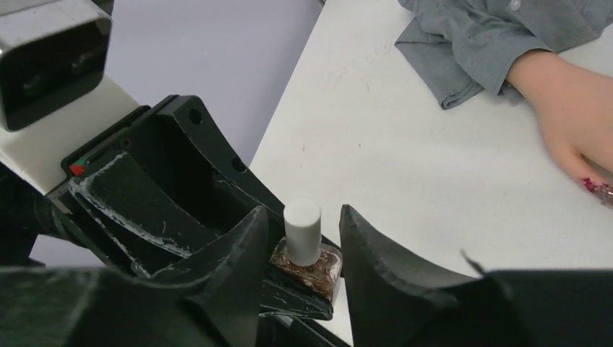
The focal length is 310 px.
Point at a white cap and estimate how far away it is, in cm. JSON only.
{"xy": [303, 211], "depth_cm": 12.9}
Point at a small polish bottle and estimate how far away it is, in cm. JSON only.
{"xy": [303, 256], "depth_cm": 14.1}
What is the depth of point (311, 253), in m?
0.140
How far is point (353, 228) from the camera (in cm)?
11.1
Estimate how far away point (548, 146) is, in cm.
31.0
